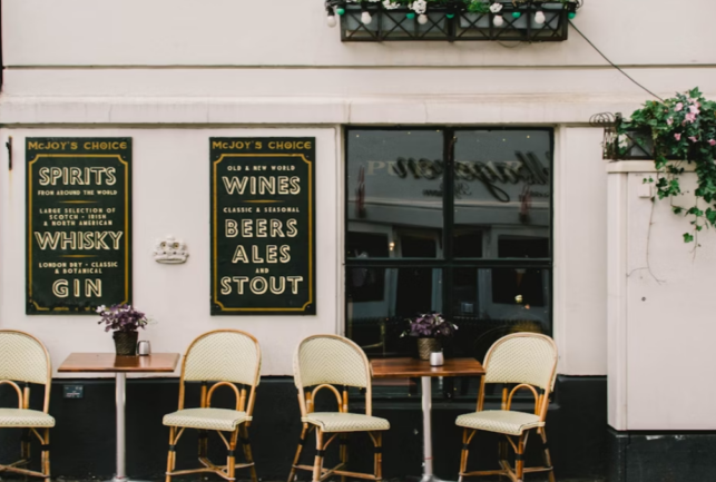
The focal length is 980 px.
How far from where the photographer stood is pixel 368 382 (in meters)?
7.03

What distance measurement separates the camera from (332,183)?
24.6 feet

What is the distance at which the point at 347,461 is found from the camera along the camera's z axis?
741 cm

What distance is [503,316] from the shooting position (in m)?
7.71

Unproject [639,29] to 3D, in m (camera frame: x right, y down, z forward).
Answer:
(2.15, -1.62, 7.61)

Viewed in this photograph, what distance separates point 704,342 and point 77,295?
468 cm

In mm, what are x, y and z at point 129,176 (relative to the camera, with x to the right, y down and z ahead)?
(-1753, -495, 7465)

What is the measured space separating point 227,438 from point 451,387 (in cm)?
182

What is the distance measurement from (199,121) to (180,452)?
2.55 metres

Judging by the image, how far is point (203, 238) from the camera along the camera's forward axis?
7494 mm

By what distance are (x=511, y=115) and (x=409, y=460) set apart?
2.76 m

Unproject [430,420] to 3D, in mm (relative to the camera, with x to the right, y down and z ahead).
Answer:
(515, 1280, 6961)

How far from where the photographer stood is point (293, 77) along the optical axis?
7535mm

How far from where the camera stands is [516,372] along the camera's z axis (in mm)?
7239

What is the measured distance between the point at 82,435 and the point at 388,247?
9.07ft

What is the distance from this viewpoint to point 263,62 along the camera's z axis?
296 inches

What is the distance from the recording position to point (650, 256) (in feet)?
23.3

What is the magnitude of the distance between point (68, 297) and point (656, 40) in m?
4.93
